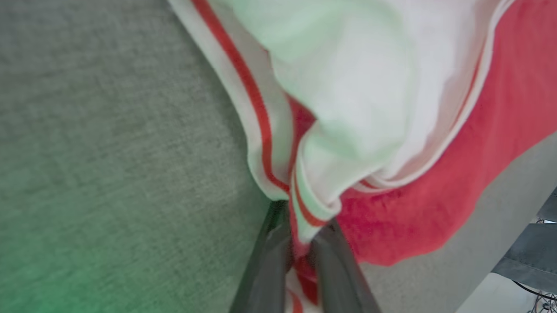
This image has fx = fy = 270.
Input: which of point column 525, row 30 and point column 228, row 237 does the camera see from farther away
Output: point column 525, row 30
